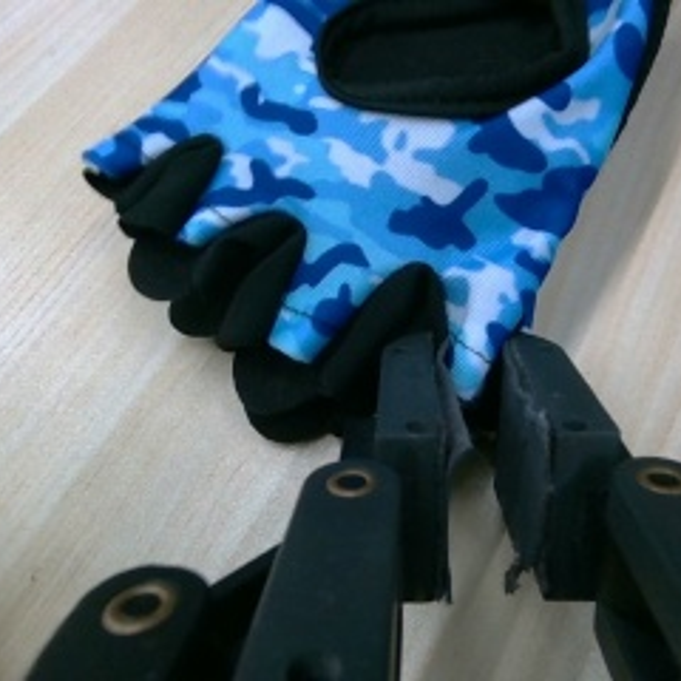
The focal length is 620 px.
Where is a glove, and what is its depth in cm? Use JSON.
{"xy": [373, 148], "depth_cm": 11.5}
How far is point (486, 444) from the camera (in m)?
0.099
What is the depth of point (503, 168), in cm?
10.2
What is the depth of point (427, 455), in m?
0.070
